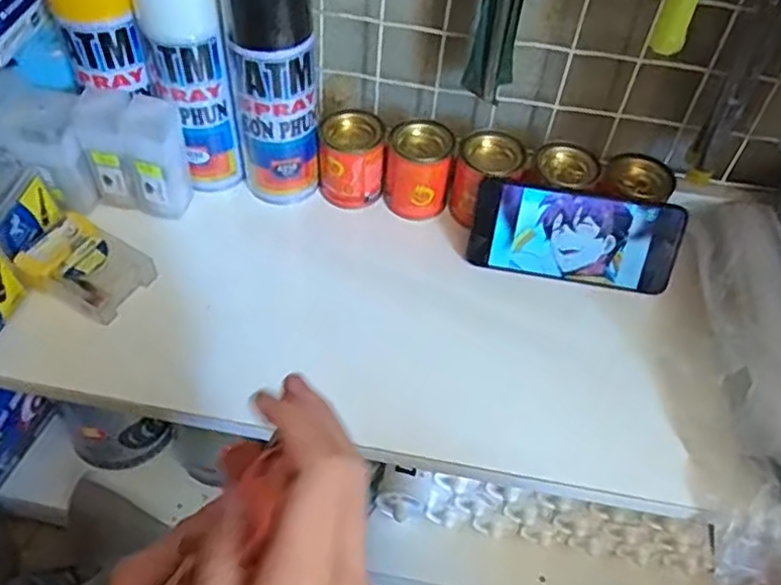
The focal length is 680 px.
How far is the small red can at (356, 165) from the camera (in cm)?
58.8
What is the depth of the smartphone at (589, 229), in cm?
54.7
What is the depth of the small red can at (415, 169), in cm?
58.5
